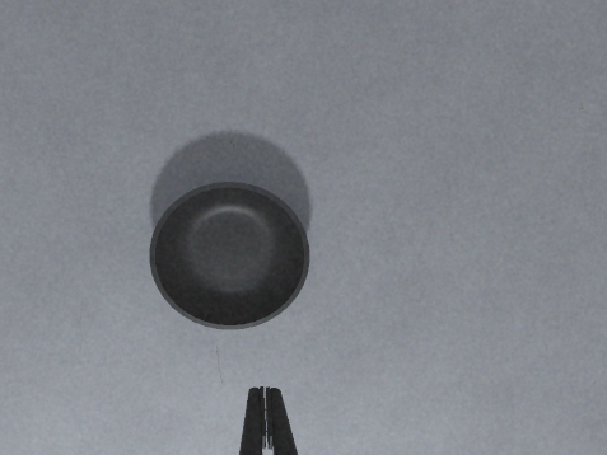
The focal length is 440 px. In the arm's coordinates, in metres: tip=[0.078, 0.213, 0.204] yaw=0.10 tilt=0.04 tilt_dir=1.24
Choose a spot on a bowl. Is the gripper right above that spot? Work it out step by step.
Bowl: at (229, 256)
Going straight down, the gripper lands at: (251, 249)
Gap right in the image ≈ -0.013 m
Gap up in the image ≈ -0.005 m
Image right, in the arm's axes = (cos(yaw), sin(yaw)) = (cos(0.10), sin(0.10)) = (0.995, 0.100)
Image up, in the arm's axes = (-sin(yaw), cos(yaw)) = (-0.100, 0.995)
Move = gap right × image right + gap up × image up = -0.013 × (0.995, 0.100) + (-0.005) × (-0.100, 0.995) = (-0.012, -0.006) m
Target = tip + move = (0.078, 0.213) + (-0.012, -0.006) = (0.066, 0.207) m
Length of the move = √((-0.012)² + (-0.006)²) = 0.013 m
Lined up (within 0.02 m)? 0.013 < 0.02, so yes
